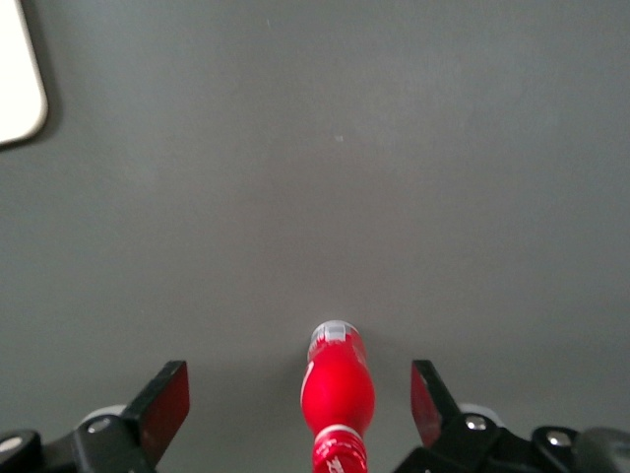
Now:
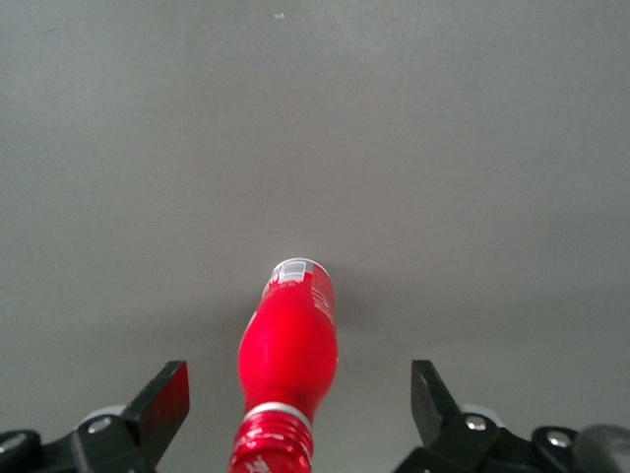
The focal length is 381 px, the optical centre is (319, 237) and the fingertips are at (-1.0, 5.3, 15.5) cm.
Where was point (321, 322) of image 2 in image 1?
[361, 370]
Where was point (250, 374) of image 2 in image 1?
[314, 409]
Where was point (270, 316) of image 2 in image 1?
[323, 365]
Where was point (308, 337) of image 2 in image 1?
[355, 382]
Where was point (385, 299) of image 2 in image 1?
[406, 360]
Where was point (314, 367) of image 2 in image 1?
[359, 404]
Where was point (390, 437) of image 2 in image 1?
out of view
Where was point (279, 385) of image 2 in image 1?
[337, 414]
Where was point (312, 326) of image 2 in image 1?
[357, 375]
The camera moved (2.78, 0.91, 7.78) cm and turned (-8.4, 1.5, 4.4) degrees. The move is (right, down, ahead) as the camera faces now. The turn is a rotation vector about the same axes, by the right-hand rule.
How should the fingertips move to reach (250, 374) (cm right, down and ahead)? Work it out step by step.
Match in image 1: (314, 409)
Lens distortion: small
Corrected for the turn = (314, 409) rotated by (8.4, -1.5, -4.4) degrees = (315, 346)
Shift in x = 315 - 250 = 65 px
Pixels from centre = 315 - 319 = -4 px
Depth = (focal length × move right - pixels from centre × move ahead) / shift = (381 × 2.78 - (-4) × 7.78) / 65 = (1059.18 - (-31.12)) / 65 = 1090.3 / 65 = 16.8 cm
Right of the camera = (x - centre x) × depth / focal length = (250 - 319) × 16.8 / 381 = -3.0 cm
Down from the camera = (y - centre y) × depth / focal length = (374 - 237) × 16.8 / 381 = 6.0 cm
Offset = (right, down, depth) - fingertips = (-3.0, 6.0, 16.8) - (-1.0, 5.3, 15.5) = (-2.0, 0.7, 1.3) cm
Would closing now pinch that exact spot? maybe
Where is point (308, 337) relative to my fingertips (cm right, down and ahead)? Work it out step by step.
Match in image 1: (355, 382)
Lens distortion: small
Corrected for the turn = (355, 382) rotated by (8.4, -1.5, -4.4) degrees = (352, 318)
Shift in x = 352 - 308 = 44 px
Pixels from centre = 352 - 319 = 33 px
Depth = (focal length × move right - pixels from centre × move ahead) / shift = (381 × 2.78 - 33 × 7.78) / 44 = (1059.18 - 256.74) / 44 = 802.44 / 44 = 18.2 cm
Right of the camera = (x - centre x) × depth / focal length = (308 - 319) × 18.2 / 381 = -0.5 cm
Down from the camera = (y - centre y) × depth / focal length = (337 - 237) × 18.2 / 381 = 4.8 cm
Offset = (right, down, depth) - fingertips = (-0.5, 4.8, 18.2) - (-1.0, 5.3, 15.5) = (0.5, -0.5, 2.7) cm
Would closing now pinch that exact spot? no
